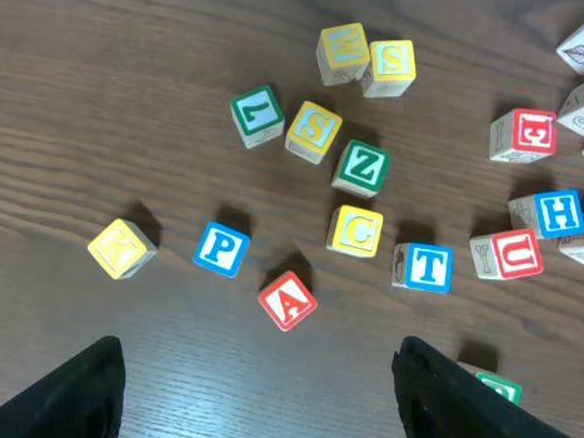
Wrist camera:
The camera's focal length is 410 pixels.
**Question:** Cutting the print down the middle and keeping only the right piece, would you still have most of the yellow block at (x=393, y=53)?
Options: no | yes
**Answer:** yes

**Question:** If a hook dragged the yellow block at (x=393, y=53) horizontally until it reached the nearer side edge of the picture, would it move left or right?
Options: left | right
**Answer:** right

